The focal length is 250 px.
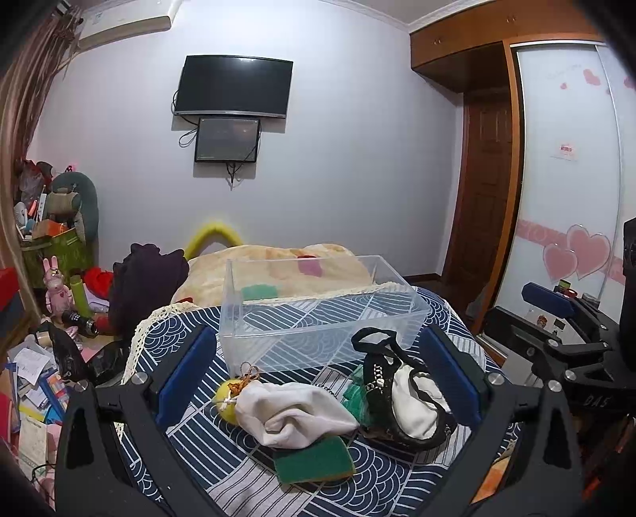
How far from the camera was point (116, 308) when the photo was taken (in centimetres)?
55.1

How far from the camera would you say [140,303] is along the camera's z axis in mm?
575

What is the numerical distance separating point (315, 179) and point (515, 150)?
1.33 metres

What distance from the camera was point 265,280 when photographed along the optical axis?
37.7cm

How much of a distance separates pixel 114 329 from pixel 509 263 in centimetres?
183.8

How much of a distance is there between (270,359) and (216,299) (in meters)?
0.42

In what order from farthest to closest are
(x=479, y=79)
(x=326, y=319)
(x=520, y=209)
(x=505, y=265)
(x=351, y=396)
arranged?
(x=479, y=79) → (x=505, y=265) → (x=520, y=209) → (x=326, y=319) → (x=351, y=396)

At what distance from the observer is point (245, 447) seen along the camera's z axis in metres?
0.18

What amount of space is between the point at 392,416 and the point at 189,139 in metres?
1.66

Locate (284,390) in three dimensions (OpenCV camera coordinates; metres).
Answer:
(-0.028, 0.110, 0.179)

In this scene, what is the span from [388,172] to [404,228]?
52.9cm

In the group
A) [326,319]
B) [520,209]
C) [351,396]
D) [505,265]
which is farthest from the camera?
[505,265]

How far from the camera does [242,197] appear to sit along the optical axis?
1521mm

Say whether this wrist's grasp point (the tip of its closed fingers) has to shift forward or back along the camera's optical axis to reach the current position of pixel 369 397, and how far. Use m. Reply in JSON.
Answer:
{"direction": "forward", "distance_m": 0.062}

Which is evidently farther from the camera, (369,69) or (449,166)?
(449,166)

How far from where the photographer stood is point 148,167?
121.2 cm

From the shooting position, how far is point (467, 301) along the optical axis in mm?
1948

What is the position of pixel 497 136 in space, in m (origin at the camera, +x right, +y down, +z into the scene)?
(1.555, -1.052, 1.497)

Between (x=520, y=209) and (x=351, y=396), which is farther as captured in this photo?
(x=520, y=209)

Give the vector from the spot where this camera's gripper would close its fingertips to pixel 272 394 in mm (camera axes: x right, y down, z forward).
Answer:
(-36, 74, 39)

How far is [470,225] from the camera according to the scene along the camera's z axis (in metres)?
1.93

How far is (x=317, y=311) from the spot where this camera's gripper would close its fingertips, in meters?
0.25

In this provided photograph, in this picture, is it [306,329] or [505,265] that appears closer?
[306,329]

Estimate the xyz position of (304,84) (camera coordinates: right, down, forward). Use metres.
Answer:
(-0.097, -1.195, 1.377)

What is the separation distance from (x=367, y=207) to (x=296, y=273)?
1602 millimetres

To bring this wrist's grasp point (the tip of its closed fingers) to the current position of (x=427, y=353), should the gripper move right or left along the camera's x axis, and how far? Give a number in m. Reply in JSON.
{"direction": "right", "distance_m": 0.048}

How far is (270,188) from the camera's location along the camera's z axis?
1.57 metres
